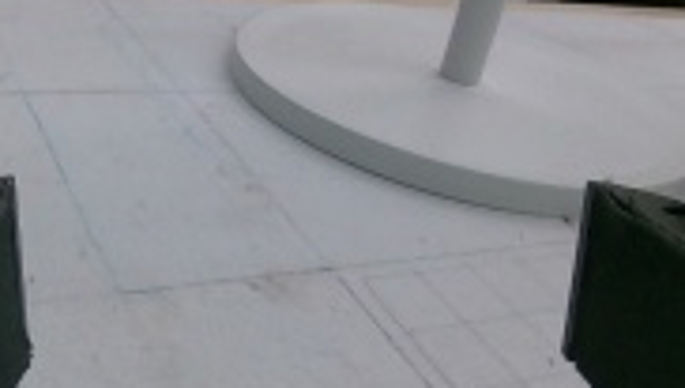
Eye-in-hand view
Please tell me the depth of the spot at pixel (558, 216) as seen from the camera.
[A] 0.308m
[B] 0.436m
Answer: A
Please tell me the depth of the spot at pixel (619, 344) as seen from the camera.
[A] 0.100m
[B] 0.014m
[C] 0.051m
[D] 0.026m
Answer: A
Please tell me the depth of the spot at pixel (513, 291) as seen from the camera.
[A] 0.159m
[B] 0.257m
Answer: B
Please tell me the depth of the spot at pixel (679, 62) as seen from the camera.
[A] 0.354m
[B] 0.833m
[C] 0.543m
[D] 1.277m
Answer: C
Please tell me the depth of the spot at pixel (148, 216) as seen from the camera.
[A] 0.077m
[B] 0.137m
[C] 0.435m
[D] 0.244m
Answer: D
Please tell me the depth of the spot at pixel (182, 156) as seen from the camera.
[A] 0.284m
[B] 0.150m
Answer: A
